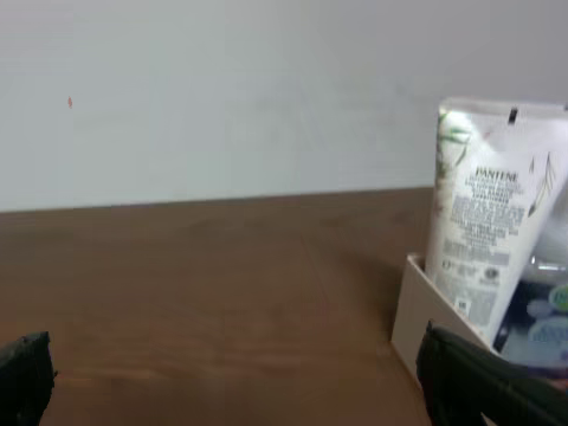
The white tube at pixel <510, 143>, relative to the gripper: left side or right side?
right
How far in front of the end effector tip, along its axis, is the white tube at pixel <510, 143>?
14.6cm
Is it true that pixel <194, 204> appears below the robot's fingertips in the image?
no
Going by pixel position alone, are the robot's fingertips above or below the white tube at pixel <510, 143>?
below
